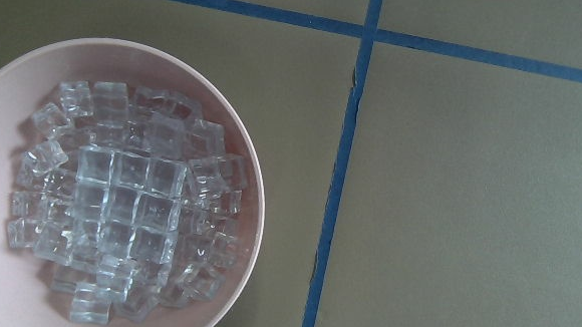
Question: I'm curious how wide the ice at [50, 120] is. (in centimeters)
Answer: About 2.1 centimeters

Question: Give the depth of the ice at [50, 120] relative to the camera. (in centimeters)
Answer: About 32.4 centimeters

Question: How far is the pink bowl at [26, 314] from me, looking through this camera in centimeters?
Answer: About 30.9 centimeters

